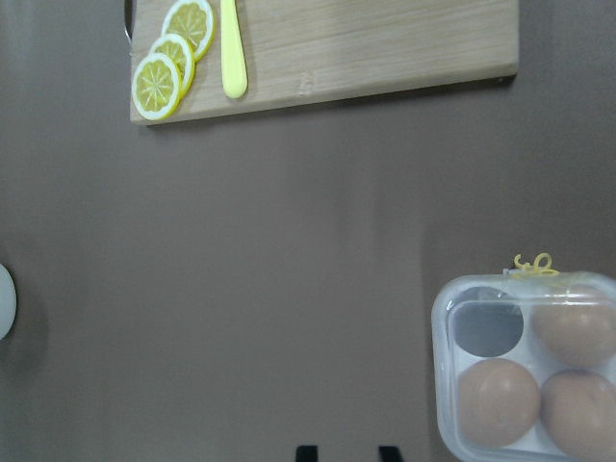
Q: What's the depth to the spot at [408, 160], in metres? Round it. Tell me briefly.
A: Along the camera's viewing axis, the spot at [408, 160] is 0.31 m out.
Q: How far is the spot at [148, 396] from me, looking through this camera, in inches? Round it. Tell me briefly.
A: The camera is separated from the spot at [148, 396] by 17 in.
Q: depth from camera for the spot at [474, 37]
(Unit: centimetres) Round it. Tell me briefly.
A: The depth of the spot at [474, 37] is 28 cm.
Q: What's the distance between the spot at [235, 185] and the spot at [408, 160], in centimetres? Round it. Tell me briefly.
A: The estimated distance from the spot at [408, 160] to the spot at [235, 185] is 15 cm.
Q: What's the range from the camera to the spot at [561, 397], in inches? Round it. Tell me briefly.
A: The z-distance from the camera to the spot at [561, 397] is 9 in.
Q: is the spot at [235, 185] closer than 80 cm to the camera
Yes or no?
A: yes
